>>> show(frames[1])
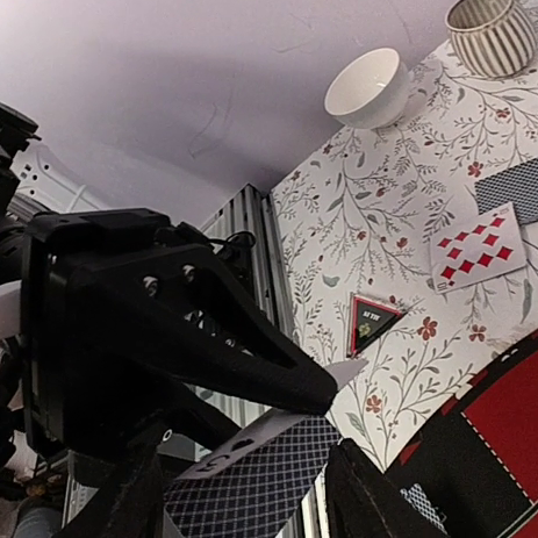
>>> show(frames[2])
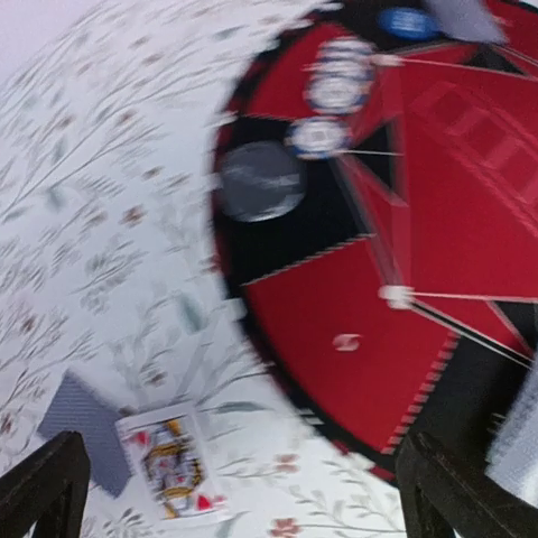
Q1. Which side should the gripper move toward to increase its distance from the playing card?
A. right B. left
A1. A

